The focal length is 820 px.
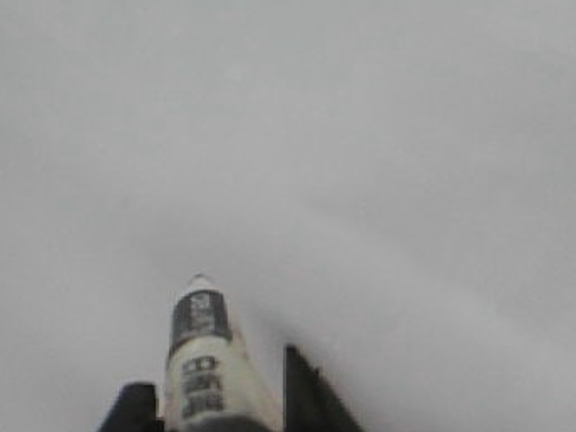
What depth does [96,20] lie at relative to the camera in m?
0.286

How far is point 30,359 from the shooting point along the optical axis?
38.4 centimetres

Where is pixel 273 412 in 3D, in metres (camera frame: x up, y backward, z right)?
(-0.025, -0.105, -0.002)

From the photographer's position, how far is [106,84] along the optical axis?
0.292 m

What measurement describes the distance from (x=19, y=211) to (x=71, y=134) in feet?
0.194

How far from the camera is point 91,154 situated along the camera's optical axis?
30.9 centimetres

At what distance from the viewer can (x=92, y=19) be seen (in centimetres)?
28.7

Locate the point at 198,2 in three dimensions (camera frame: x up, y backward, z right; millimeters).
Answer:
(66, -254, -28)

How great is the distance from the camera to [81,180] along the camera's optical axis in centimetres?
31.8

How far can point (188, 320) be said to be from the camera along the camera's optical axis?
0.151 m

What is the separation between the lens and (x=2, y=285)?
38.1 cm

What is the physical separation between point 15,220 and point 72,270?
0.040 meters

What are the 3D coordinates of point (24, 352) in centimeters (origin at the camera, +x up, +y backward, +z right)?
(-6.6, -38.7, -12.6)

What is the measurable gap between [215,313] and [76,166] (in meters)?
0.179

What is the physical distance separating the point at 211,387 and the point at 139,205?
197 millimetres

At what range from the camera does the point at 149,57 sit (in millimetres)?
274

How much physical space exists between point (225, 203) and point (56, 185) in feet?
0.304

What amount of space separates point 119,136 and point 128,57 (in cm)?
3.0
